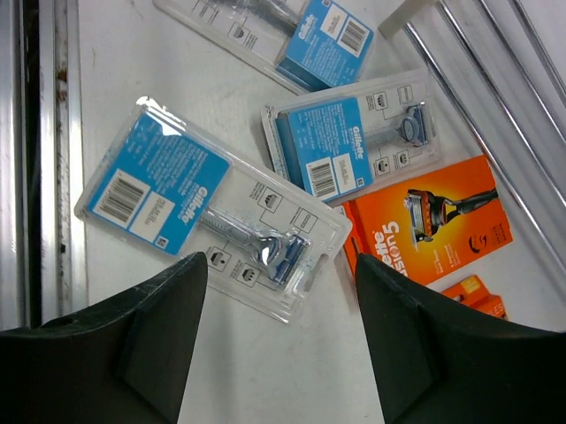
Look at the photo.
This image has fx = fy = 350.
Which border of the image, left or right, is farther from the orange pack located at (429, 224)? left
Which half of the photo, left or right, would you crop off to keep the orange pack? left
